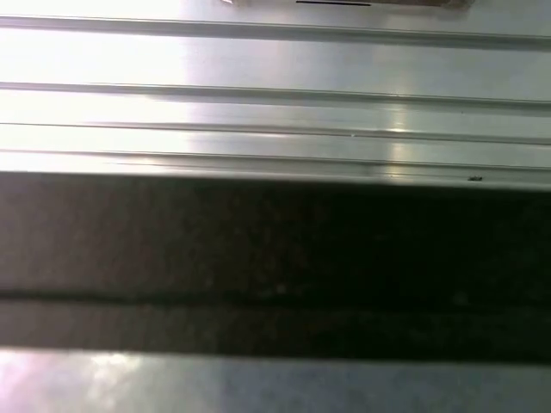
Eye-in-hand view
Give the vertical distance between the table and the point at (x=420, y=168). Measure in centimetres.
about 0.0 cm
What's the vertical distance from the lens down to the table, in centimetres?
about 20.3 cm
